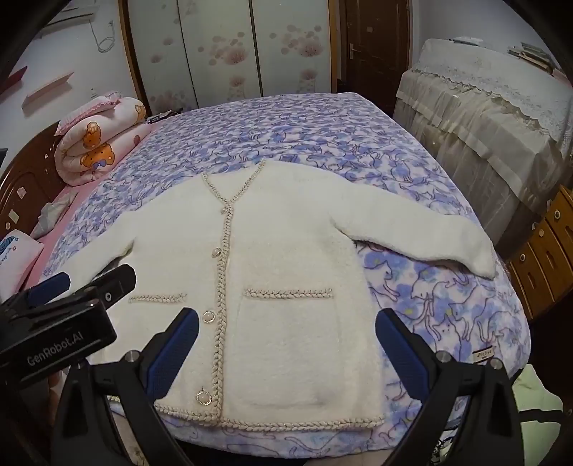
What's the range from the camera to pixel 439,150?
I'd say 98 cm.

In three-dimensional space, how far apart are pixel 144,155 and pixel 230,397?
Estimated: 112 cm.

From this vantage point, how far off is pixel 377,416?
I'd say 21 cm.

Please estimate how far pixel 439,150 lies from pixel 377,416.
136 cm

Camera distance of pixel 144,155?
The depth is 87 cm.

